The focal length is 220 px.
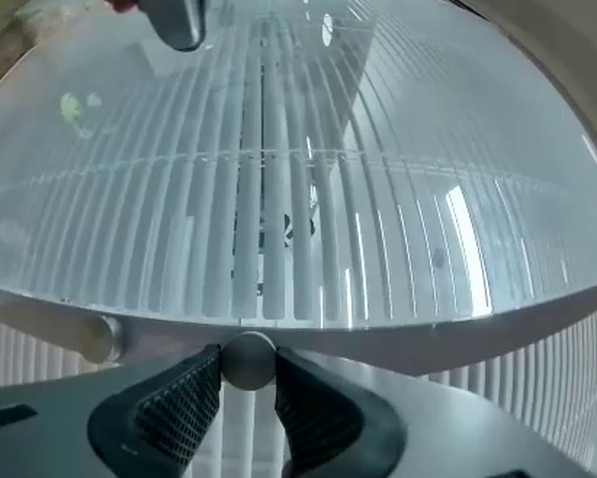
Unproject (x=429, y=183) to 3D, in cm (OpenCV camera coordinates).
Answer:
(13.5, -5.5, 21.6)

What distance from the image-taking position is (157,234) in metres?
0.155

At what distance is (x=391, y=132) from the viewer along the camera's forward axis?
23.3 centimetres

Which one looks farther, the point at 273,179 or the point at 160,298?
the point at 273,179

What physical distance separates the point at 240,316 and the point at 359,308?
0.085 metres

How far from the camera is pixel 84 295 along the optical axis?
0.389 feet

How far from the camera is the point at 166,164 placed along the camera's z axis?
180mm

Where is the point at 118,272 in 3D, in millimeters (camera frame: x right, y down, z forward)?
(-141, 28, 135)

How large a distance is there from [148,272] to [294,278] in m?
0.112

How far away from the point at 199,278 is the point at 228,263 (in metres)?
0.025

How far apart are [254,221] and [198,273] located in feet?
0.200

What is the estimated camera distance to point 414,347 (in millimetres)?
137

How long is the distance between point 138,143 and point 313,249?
0.214m

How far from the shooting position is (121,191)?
0.531ft

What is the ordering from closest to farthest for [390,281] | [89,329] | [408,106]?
[89,329]
[390,281]
[408,106]

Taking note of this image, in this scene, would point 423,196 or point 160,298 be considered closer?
point 160,298

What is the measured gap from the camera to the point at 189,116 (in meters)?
0.207

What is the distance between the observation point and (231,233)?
16.6cm

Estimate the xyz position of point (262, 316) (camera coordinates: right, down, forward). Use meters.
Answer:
(-0.023, 0.053, 0.144)

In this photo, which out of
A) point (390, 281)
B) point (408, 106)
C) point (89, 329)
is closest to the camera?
point (89, 329)

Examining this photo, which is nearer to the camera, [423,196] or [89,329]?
[89,329]

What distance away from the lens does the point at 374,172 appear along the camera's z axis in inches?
8.28

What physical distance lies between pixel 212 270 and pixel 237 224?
1.68 inches
